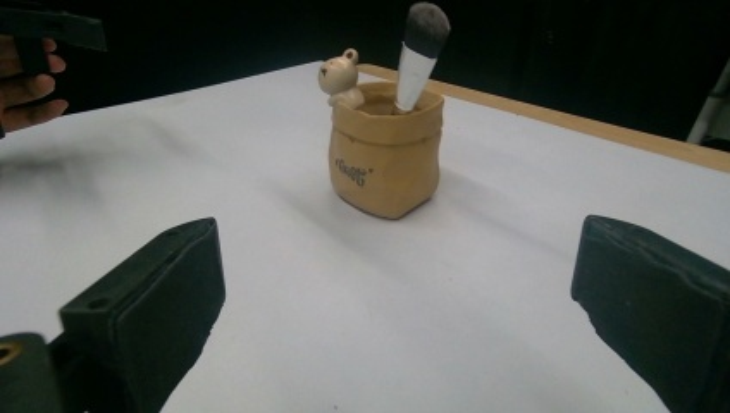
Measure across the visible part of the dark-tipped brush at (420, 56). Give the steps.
Physical size ≈ 1.8 cm
Opposite edges: (402, 53), (436, 60)
Size in the image = sqrt((436 - 402)^2 + (60 - 53)^2) = 35 px
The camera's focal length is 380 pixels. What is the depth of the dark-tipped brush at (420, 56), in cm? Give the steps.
Distance from the camera = focal length * physical size / size in the image = 380 * 1.8 / 35 = 19.5 cm
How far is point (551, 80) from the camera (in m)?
1.60
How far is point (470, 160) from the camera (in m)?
0.34
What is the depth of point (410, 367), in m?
0.17
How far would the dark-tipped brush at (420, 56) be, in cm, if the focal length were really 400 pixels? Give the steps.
Distance from the camera = focal length * physical size / size in the image = 400 * 1.8 / 35 = 20.6 cm
